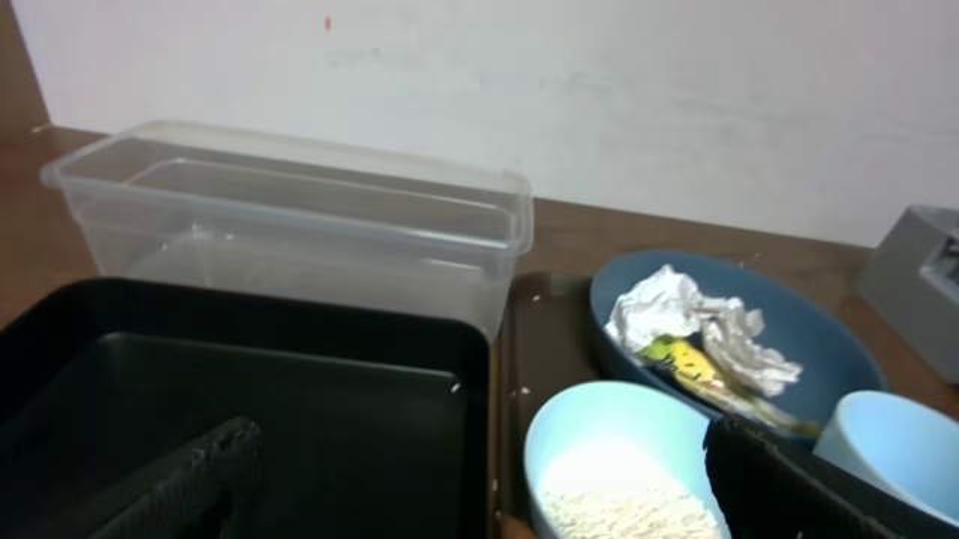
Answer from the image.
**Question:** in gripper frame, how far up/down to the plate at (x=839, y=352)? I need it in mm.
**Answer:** You'd move 139 millimetres down.

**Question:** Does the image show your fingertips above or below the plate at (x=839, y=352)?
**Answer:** The fingertips appear below the plate at (x=839, y=352) in the image.

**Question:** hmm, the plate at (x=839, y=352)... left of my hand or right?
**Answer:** I'm going with right.

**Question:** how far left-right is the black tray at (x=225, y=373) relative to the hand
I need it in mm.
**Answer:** Probably 166 millimetres to the left.

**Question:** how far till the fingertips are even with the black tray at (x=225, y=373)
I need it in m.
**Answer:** 0.18 metres in the pointing direction.

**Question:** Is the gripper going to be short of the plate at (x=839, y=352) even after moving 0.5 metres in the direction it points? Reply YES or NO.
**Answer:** NO.

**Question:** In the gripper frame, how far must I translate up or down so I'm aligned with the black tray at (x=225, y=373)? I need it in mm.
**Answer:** It's 125 millimetres down in the gripper's frame.

